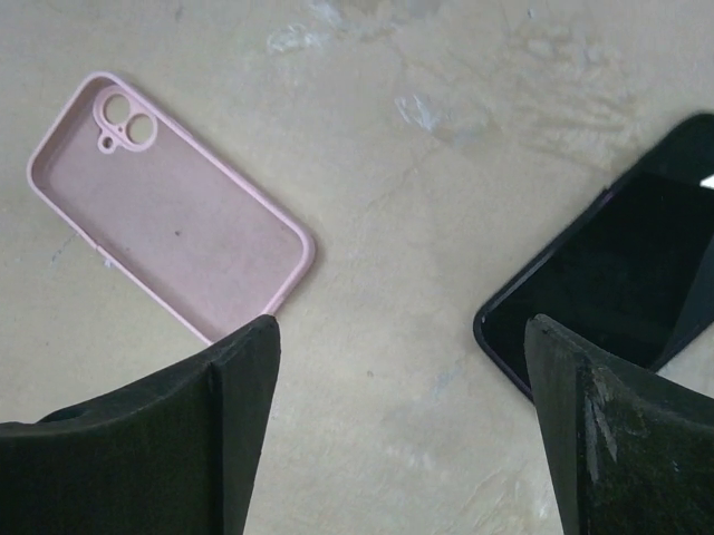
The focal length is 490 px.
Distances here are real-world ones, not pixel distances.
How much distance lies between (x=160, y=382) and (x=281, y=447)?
0.171 metres

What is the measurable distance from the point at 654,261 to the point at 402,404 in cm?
13.6

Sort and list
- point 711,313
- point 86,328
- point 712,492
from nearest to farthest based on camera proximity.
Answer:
point 712,492 < point 711,313 < point 86,328

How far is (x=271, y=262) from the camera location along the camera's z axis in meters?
0.253

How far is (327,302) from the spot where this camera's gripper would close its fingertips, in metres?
0.102

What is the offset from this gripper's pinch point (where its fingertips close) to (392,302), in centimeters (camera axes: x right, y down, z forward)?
(0.4, 0.0, 9.1)

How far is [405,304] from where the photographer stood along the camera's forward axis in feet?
0.782

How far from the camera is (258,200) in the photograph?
250mm

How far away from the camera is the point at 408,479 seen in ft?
0.778

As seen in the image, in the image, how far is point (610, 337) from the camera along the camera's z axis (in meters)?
0.207

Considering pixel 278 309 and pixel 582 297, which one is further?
pixel 278 309

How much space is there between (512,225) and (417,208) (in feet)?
0.153

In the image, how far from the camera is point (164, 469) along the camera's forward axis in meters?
0.082

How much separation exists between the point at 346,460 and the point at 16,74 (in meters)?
0.274

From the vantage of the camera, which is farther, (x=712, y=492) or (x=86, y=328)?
(x=86, y=328)

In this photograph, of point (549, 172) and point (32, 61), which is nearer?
point (549, 172)

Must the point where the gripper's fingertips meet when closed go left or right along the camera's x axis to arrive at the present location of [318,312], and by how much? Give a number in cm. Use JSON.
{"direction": "left", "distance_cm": 3.3}

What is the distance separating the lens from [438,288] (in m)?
0.235

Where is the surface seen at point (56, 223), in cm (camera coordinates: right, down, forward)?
(-16.2, -2.4, 27.9)

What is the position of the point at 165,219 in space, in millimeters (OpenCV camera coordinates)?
(-99, -25, 265)

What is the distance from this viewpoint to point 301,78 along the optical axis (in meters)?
0.251

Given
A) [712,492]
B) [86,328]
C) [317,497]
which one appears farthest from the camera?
[86,328]

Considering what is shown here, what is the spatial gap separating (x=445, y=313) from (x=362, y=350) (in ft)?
0.150

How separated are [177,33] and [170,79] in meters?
0.024

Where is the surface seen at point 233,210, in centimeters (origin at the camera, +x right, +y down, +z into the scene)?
(-6.3, -2.9, 25.7)

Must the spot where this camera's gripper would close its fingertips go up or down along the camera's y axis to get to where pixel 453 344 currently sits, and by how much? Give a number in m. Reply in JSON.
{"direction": "down", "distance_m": 0.020}

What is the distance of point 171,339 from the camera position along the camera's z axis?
26.4 cm
